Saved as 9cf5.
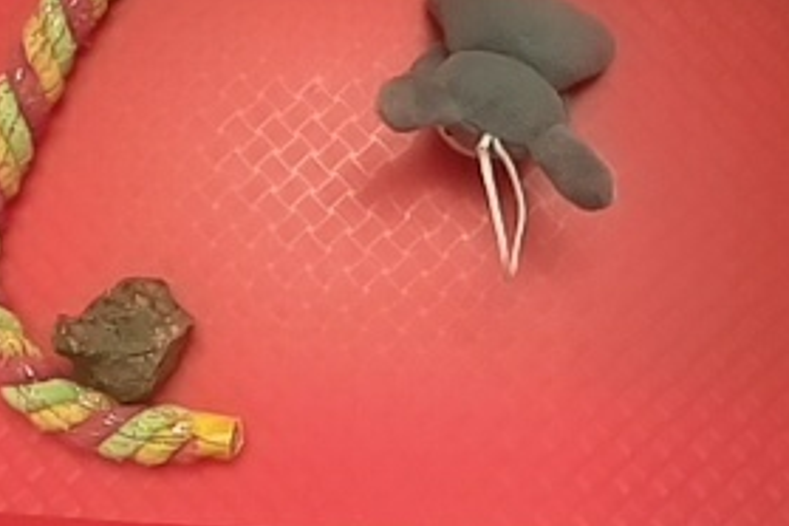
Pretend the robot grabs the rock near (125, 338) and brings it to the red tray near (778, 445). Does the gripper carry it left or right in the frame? right
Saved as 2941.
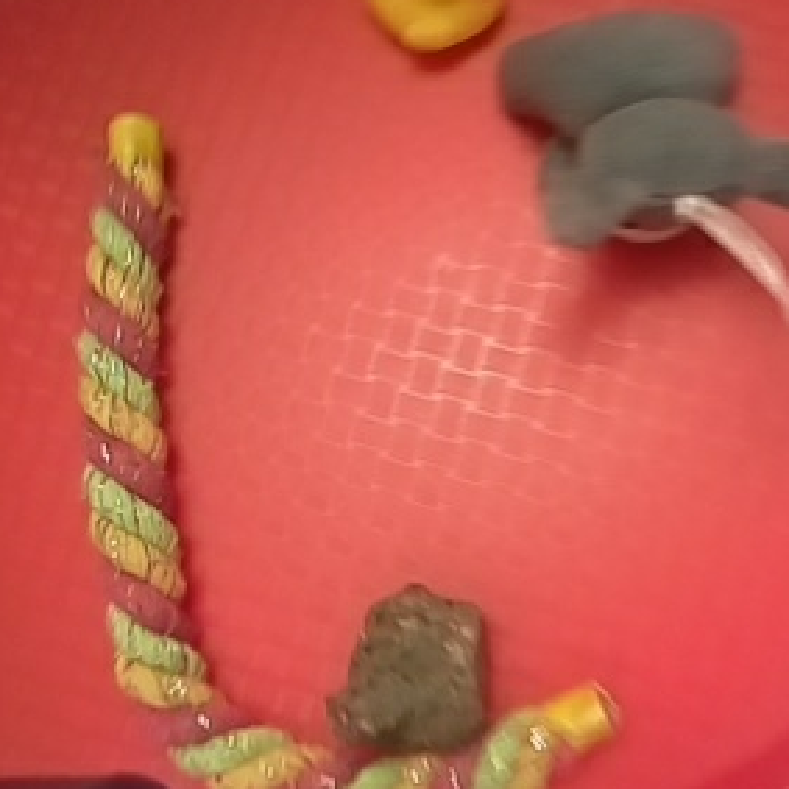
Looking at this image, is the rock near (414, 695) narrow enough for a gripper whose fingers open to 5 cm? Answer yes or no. yes
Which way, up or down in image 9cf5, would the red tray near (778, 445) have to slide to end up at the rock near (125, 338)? up
